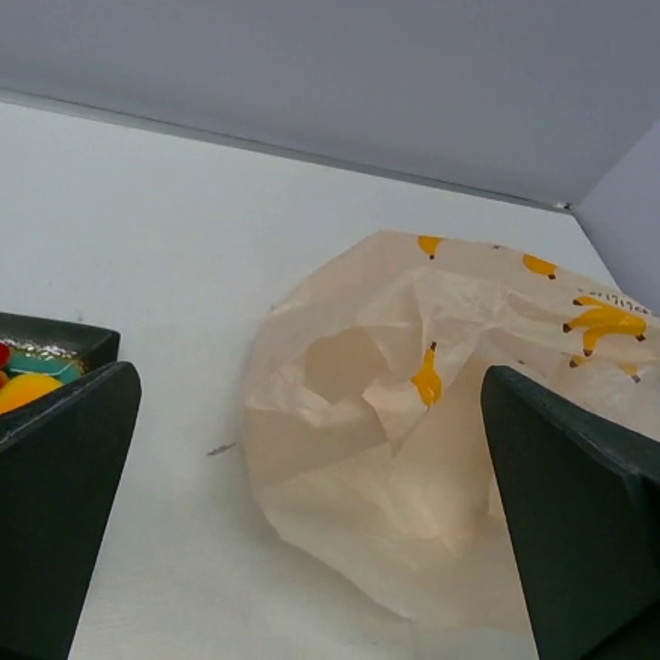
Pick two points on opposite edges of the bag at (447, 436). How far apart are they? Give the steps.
Actual size ~ 31.0 cm
Edges: (349, 581), (562, 269)
Size in pixels = sqrt((562 - 349)**2 + (581 - 269)**2) = 378 px
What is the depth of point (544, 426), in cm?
10.6
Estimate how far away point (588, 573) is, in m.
0.088
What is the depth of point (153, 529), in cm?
42.9
